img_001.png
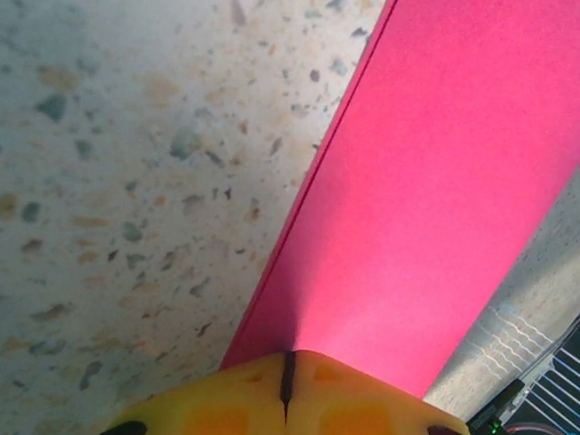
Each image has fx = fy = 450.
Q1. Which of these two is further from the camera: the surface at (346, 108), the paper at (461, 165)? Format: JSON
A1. {"answer": "paper at (461, 165)"}

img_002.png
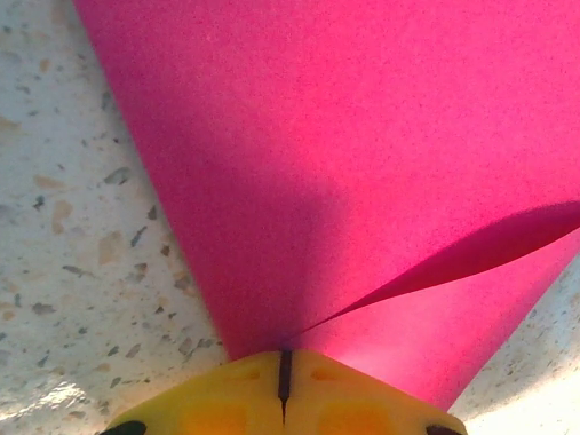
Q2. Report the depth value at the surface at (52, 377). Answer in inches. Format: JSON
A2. {"answer_in": 2.8}

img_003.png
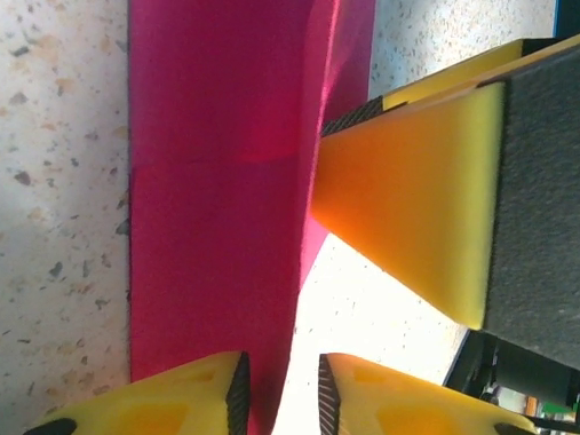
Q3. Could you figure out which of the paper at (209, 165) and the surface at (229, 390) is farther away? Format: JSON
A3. {"answer": "paper at (209, 165)"}

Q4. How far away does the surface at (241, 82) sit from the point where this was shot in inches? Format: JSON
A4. {"answer_in": 3.6}

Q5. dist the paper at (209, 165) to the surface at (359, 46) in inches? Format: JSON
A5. {"answer_in": 3.1}

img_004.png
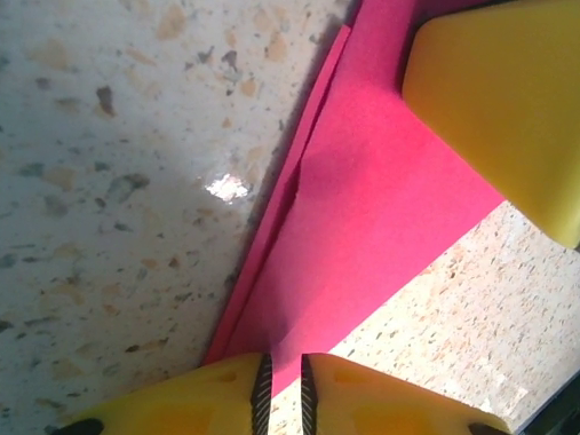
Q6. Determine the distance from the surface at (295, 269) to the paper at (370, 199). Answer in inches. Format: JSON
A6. {"answer_in": 0.8}

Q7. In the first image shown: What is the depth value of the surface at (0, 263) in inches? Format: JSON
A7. {"answer_in": 1.7}

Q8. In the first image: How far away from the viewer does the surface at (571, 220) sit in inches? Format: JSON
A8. {"answer_in": 8.1}

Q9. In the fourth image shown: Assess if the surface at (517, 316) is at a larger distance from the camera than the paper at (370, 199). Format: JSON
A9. {"answer": true}

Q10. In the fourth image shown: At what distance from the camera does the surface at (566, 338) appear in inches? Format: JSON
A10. {"answer_in": 10.0}

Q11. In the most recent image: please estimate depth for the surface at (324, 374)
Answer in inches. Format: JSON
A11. {"answer_in": 3.1}

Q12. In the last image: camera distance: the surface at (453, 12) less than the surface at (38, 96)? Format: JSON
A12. {"answer": false}

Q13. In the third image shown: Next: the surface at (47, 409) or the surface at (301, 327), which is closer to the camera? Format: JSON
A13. {"answer": "surface at (47, 409)"}

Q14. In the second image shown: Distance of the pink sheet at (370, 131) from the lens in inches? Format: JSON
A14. {"answer_in": 2.9}

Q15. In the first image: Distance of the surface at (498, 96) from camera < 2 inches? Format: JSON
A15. {"answer": false}

